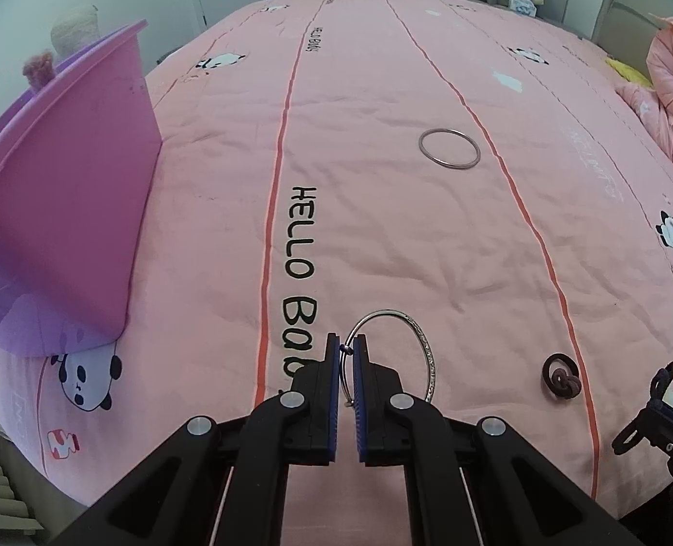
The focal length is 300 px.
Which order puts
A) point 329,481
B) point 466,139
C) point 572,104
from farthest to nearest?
point 572,104, point 466,139, point 329,481

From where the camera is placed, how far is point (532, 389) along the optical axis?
0.166m

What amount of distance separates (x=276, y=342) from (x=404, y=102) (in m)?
0.338

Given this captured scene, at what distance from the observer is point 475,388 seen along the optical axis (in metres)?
0.174

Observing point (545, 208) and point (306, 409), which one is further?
point (545, 208)

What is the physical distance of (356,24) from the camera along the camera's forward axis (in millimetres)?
557

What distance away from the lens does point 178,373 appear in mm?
185

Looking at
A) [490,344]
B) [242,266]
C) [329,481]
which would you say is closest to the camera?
[329,481]

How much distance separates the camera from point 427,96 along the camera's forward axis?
35.2cm

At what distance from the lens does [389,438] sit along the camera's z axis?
6.5 centimetres

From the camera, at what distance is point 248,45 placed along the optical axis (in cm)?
50.9

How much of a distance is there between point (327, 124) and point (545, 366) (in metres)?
0.330

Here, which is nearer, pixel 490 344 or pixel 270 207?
pixel 490 344

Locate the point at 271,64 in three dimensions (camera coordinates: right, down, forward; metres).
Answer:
(-0.122, -0.379, 0.433)

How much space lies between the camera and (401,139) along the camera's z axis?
304 mm

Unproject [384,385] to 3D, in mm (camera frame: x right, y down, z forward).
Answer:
(15, 35, 85)

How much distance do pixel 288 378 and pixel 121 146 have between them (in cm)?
25.9

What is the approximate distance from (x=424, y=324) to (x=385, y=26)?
29.15 inches

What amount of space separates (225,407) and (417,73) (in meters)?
0.514

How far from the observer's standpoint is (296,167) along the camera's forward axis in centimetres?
28.6

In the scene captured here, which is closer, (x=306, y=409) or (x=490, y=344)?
(x=306, y=409)

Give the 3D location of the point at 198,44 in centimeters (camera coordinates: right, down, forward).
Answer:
(-39.7, -63.9, 57.9)

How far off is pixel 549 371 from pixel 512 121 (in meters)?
0.338
